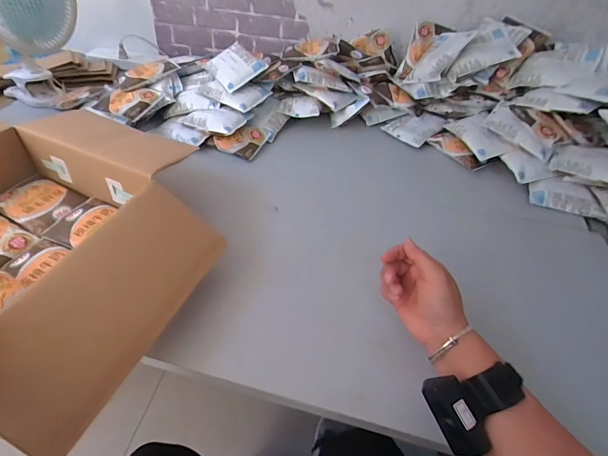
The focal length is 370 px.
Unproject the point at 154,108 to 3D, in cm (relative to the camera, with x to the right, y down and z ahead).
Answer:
(-31.4, -25.0, 73.7)

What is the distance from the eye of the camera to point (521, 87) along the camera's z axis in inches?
32.47

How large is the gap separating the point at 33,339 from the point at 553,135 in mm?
826

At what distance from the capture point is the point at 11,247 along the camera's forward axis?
0.473m

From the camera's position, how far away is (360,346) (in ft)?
1.578

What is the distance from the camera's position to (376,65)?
0.853 meters

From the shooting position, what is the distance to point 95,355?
345 mm

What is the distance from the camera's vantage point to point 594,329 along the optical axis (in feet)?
1.824

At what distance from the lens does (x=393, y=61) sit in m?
0.890

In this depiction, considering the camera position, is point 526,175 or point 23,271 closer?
point 23,271

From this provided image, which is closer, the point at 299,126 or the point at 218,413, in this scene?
the point at 299,126

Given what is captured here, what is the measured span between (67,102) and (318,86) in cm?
54.2

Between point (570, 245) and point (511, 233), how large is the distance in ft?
0.274

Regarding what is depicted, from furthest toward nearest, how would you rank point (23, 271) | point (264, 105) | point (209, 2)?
point (209, 2)
point (264, 105)
point (23, 271)

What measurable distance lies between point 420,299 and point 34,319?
0.404 metres

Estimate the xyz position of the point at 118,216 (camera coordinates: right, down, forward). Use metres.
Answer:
(-0.228, -0.014, 0.428)

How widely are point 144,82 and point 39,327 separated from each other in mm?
577

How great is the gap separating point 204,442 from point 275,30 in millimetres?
1113

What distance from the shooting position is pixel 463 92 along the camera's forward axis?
786mm

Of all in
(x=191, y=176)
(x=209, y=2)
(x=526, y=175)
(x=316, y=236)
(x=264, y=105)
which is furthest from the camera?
(x=209, y=2)

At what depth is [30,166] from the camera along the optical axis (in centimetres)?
57.2

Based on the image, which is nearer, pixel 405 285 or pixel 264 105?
pixel 405 285

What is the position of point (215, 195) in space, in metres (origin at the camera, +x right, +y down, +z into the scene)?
(-0.160, -0.059, 0.640)
